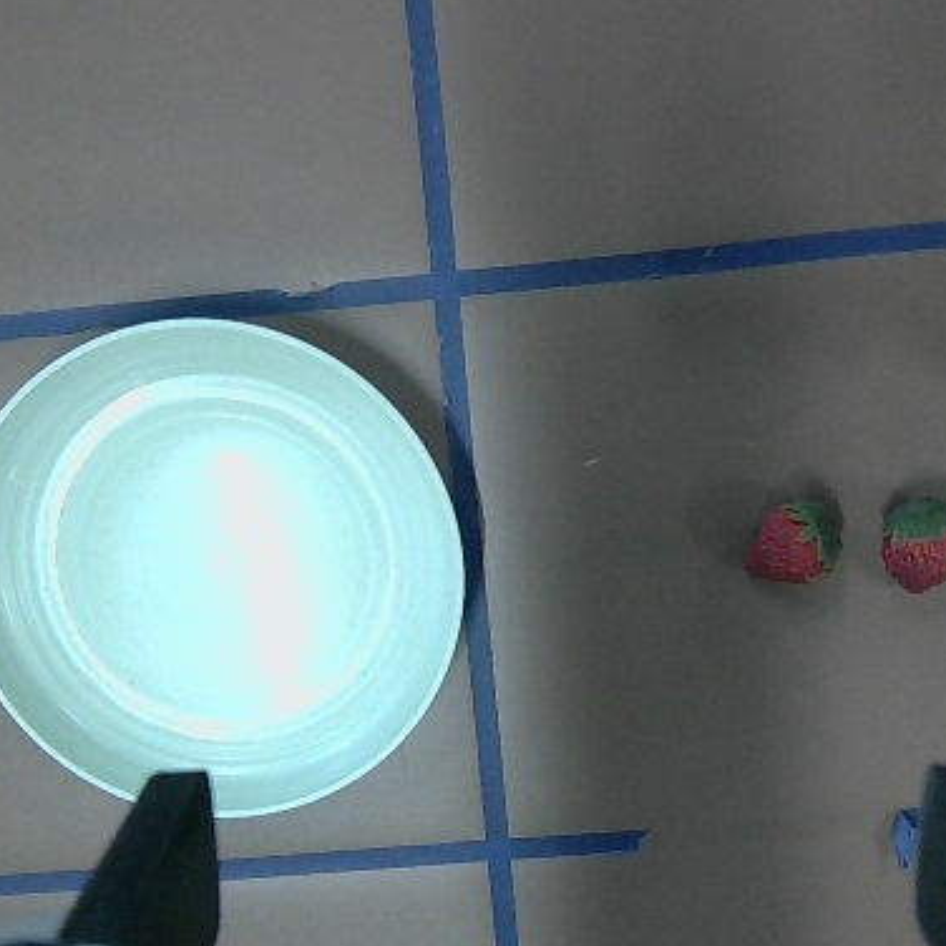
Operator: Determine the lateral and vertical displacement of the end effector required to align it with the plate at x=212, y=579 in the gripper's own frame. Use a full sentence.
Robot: The gripper should go 4.9 inches to the left and 1.9 inches down.
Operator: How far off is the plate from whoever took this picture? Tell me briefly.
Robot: Estimated at 18.3 inches.
